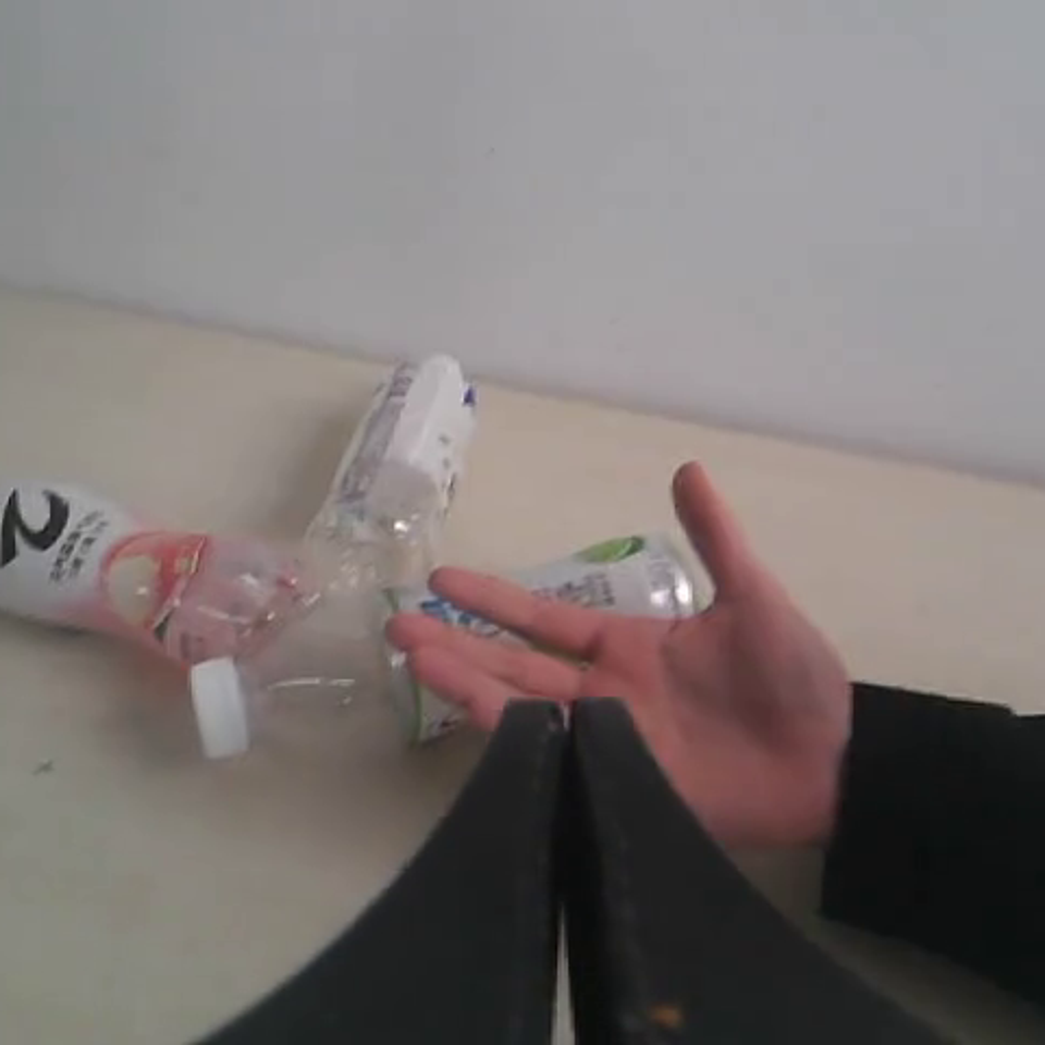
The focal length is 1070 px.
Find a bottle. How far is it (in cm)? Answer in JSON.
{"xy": [53, 554], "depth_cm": 48.1}
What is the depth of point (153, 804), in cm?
44.4
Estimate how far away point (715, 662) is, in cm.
37.5
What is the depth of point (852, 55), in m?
0.575
